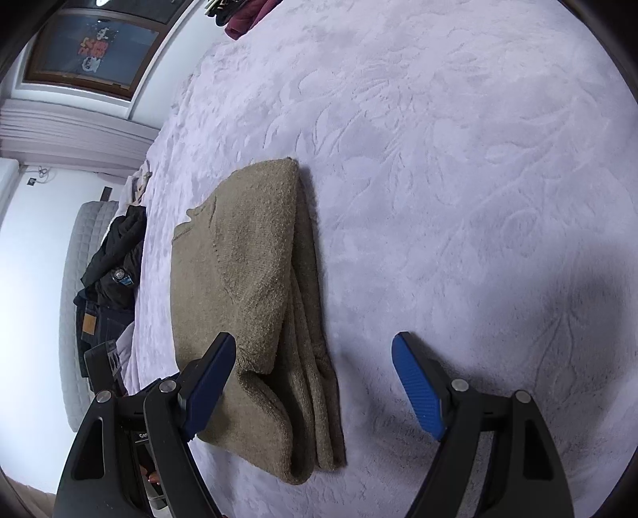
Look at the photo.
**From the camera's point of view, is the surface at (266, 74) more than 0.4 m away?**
no

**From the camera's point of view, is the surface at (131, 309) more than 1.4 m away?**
no

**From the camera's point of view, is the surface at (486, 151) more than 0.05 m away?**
yes

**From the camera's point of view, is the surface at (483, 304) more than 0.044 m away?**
yes

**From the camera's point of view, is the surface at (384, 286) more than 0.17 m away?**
no

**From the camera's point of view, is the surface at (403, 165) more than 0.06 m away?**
yes

